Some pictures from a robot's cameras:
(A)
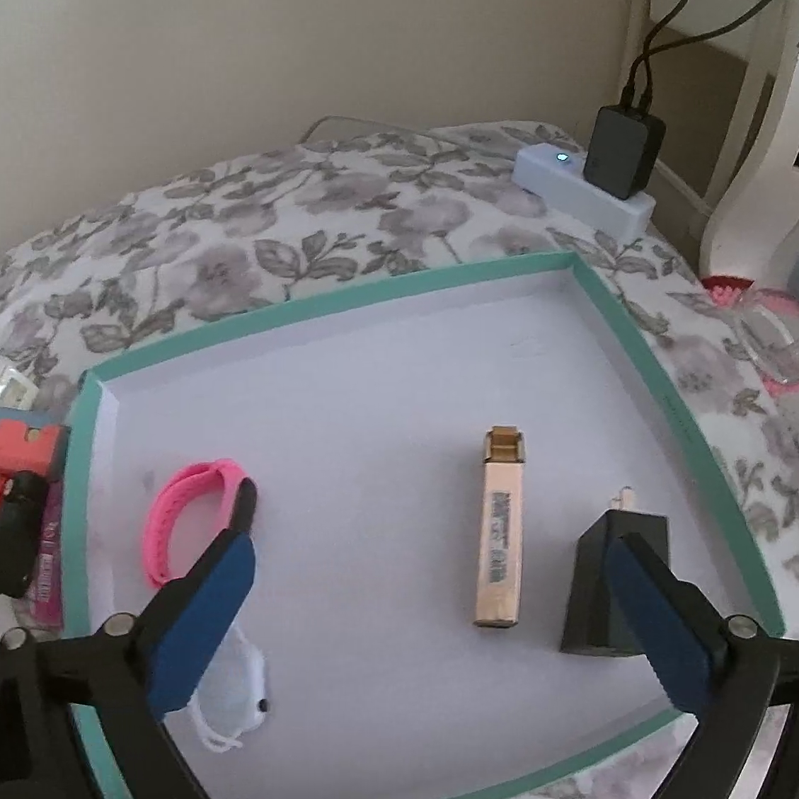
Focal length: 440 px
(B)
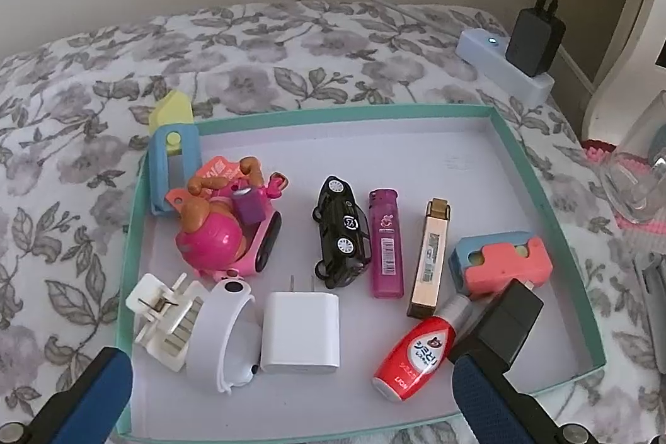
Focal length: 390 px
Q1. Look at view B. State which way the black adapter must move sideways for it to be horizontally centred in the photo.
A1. Left.

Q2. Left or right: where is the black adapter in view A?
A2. Right.

